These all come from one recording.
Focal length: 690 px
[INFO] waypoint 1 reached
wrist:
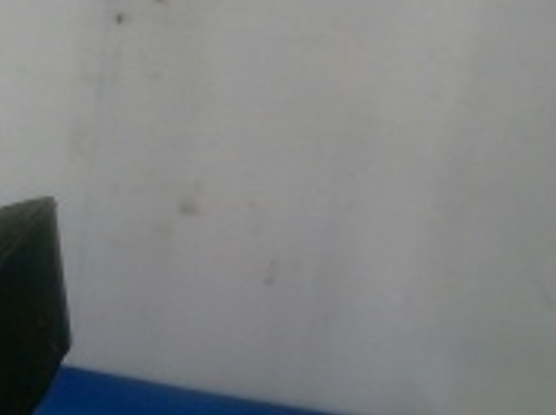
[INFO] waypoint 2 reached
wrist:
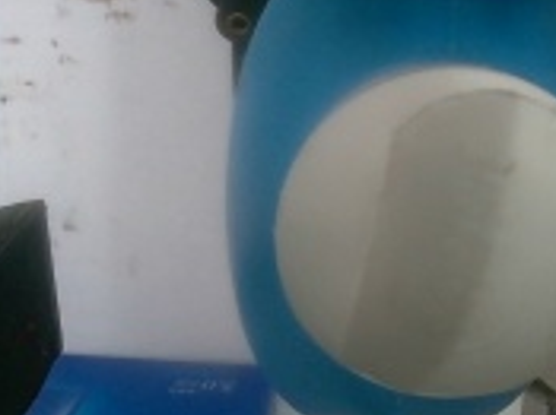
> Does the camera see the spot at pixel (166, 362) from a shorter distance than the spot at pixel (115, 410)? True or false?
false
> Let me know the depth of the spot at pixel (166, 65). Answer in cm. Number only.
35.8
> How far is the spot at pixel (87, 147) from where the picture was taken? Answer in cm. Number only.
37.0
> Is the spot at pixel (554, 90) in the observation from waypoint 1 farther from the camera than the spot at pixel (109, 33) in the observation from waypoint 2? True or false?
false
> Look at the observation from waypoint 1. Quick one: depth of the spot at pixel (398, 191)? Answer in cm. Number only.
26.0
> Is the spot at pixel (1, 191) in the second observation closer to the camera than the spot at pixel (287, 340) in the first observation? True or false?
false
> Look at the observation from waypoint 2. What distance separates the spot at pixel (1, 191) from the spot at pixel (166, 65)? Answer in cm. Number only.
11.7
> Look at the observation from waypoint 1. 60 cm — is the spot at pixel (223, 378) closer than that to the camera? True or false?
true
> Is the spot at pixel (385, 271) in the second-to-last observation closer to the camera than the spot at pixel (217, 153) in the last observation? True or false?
true
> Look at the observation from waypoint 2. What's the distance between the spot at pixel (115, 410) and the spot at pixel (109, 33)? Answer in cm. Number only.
19.0
